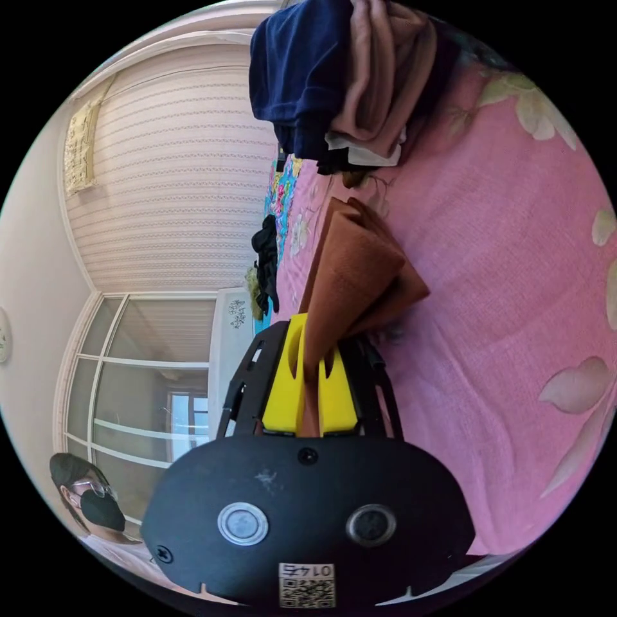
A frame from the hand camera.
The distance from the camera to the spot at (x=281, y=457) is 4cm.
Comparing the spot at (x=246, y=261) and the spot at (x=388, y=327), the smaller distance from the camera belongs to the spot at (x=388, y=327).
The distance from the camera to the spot at (x=222, y=313) is 154cm.
Between the spot at (x=436, y=234) and the spot at (x=212, y=229), the lens is nearest to the spot at (x=436, y=234).
From the viewpoint of this photo, the spot at (x=444, y=286) is 9cm away.
